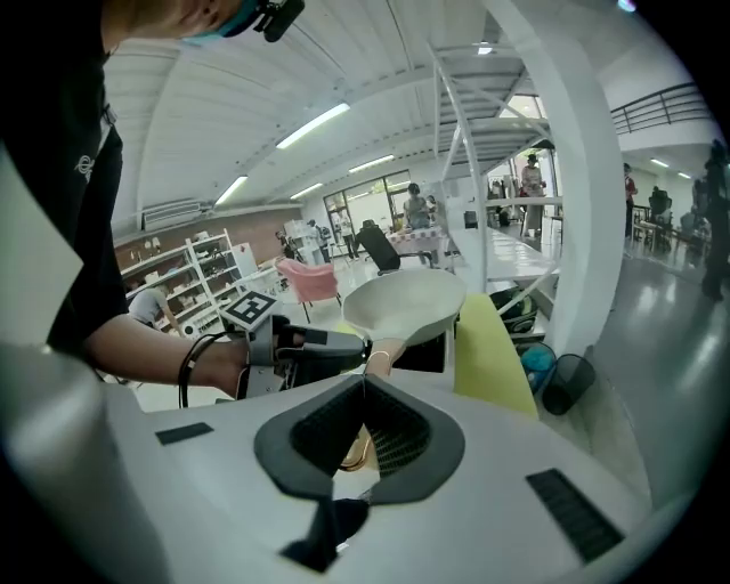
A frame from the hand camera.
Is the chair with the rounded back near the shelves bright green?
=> No, that chair is pink.
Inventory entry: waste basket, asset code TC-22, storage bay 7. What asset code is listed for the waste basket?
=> The asset code listed for the waste basket is TC-22.
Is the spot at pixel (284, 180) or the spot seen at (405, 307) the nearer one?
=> The spot seen at (405, 307).
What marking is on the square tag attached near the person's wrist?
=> It has a black-and-white blocky pattern, like a fiducial marker.
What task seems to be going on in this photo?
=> Handling a pale bowl-shaped object
